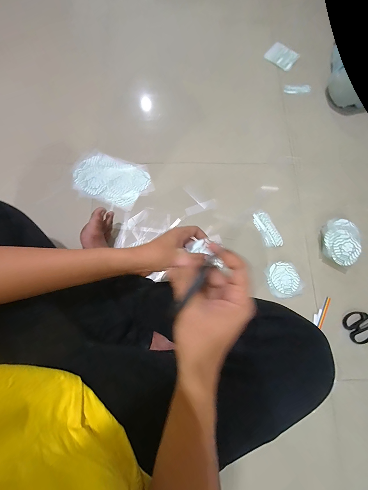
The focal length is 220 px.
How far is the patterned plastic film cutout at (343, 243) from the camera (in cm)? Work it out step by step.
Endpoints: (341, 218), (341, 268)
True size ≈ 13.6 cm
Apparent size = 268 - 218 = 50 px
Depth = focal length * true size / apparent size = 220 * 13.6 / 50 = 59.8 cm
